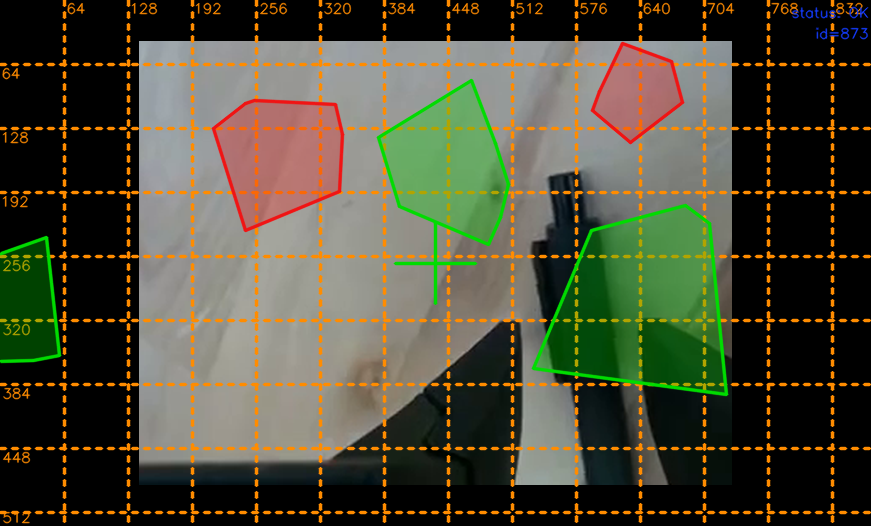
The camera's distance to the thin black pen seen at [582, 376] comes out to 10.8 cm.
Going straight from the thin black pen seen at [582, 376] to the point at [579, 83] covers 5.8 cm.
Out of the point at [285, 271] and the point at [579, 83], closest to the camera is the point at [579, 83].
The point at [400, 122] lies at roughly 11.9 cm from the camera.
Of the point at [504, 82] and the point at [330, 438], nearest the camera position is the point at [504, 82].
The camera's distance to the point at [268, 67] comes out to 12.9 cm.
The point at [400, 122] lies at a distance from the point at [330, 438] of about 8.1 cm.
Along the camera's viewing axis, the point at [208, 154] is 14.2 cm out.
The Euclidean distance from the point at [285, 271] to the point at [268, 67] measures 4.8 cm.
